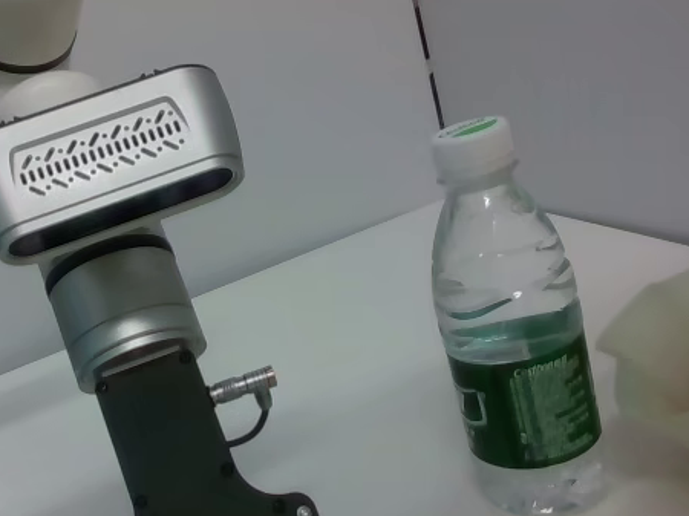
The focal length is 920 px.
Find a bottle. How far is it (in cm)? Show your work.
Location: (507, 305)
Edges: (470, 122), (549, 513)
Apparent span = √((549 - 470)² + (513 - 122)²) = 399 px
Real span ≈ 17.9 cm
Depth = focal length × real span / apparent span = 920 × 17.9 / 399 = 41.3 cm
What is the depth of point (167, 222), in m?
0.854
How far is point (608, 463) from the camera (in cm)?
44.8
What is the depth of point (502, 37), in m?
0.754
